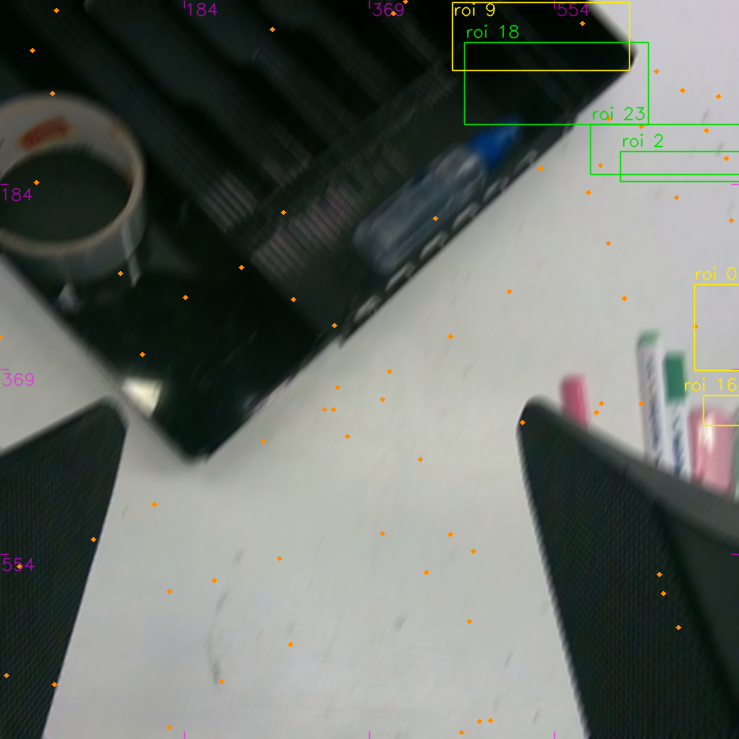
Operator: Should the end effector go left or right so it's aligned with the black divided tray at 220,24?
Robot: Left
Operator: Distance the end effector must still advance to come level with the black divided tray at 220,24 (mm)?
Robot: 326 millimetres
